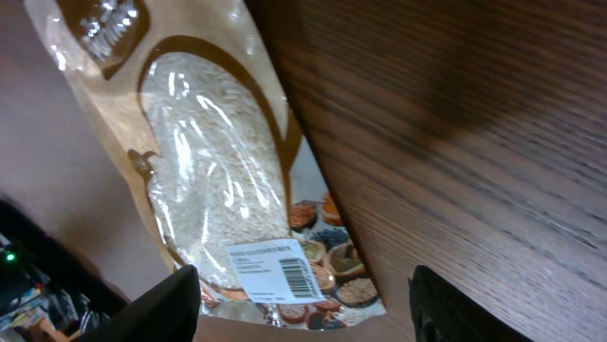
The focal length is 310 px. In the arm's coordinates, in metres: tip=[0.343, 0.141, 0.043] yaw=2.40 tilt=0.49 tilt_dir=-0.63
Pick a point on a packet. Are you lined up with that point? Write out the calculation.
Packet: pixel (163, 61)
Spot straight below the gripper: (357, 200)
Error right in the image ~ -0.088 m
Error up in the image ~ 0.054 m
Image right, in the arm's axes = (cos(yaw), sin(yaw)) = (cos(2.40), sin(2.40)) = (-0.737, 0.675)
Image up, in the arm's axes = (-sin(yaw), cos(yaw)) = (-0.675, -0.737)
Move = error right * image right + error up * image up = -0.088 * (-0.737, 0.675) + 0.054 * (-0.675, -0.737) = (0.028, -0.099) m
Goal = tip + move = (0.343, 0.141) + (0.028, -0.099) = (0.371, 0.042) m
Length of the move = sqrt(0.028**2 + (-0.099)**2) = 0.103 m
Lined up (within 0.02 m)? 0.103 >= 0.02, so no
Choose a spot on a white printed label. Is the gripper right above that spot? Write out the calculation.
White printed label: pixel (270, 264)
Spot straight below the gripper: (357, 200)
Error right in the image ~ -0.036 m
Error up in the image ~ -0.041 m
Image right, in the arm's axes = (cos(yaw), sin(yaw)) = (cos(2.40), sin(2.40)) = (-0.737, 0.675)
Image up, in the arm's axes = (-sin(yaw), cos(yaw)) = (-0.675, -0.737)
Move = error right * image right + error up * image up = -0.036 * (-0.737, 0.675) + (-0.041) * (-0.675, -0.737) = (0.054, 0.006) m
Goal = tip + move = (0.343, 0.141) + (0.054, 0.006) = (0.397, 0.147) m
Length of the move = sqrt(0.054**2 + 0.006**2) = 0.054 m
Lined up (within 0.02 m)? 0.054 >= 0.02, so no
